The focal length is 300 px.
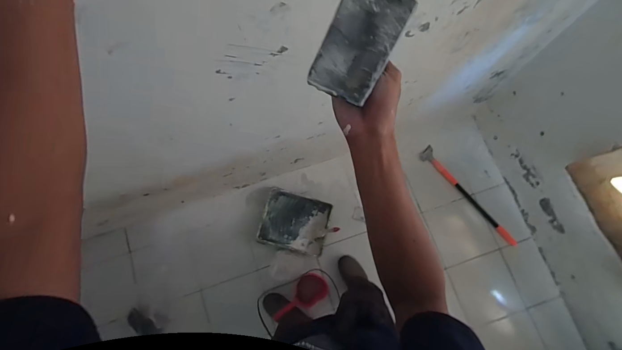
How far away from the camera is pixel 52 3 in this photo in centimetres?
25.7

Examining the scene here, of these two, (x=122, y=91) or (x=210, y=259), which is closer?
(x=122, y=91)

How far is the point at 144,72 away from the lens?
0.668m

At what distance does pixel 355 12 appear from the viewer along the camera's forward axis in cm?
32.4

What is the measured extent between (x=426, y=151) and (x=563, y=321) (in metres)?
1.047

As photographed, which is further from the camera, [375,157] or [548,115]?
[548,115]

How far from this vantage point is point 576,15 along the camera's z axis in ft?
3.252

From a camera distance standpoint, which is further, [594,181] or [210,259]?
[210,259]

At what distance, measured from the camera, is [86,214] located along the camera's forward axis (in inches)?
46.56

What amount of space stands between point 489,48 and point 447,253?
100.9 cm

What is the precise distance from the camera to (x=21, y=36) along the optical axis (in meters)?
0.254

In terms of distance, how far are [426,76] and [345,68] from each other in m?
0.846

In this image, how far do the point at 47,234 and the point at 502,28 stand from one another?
1.160 m

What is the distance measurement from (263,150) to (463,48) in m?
0.787

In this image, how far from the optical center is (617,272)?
1.177 meters

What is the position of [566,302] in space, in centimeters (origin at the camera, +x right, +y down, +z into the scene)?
(125.2, 62.2, 147.4)

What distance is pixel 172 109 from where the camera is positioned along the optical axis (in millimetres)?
797

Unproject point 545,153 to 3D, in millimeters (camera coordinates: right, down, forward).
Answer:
(1038, -94, 1331)

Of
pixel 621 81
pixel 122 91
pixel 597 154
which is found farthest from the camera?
pixel 597 154

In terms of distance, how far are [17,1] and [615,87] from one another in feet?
4.655

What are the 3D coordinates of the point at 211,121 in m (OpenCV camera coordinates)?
(-0.290, -0.156, 0.877)

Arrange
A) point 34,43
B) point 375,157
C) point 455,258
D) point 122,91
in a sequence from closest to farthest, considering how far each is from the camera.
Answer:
point 34,43 < point 375,157 < point 122,91 < point 455,258

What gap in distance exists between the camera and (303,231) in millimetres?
1557
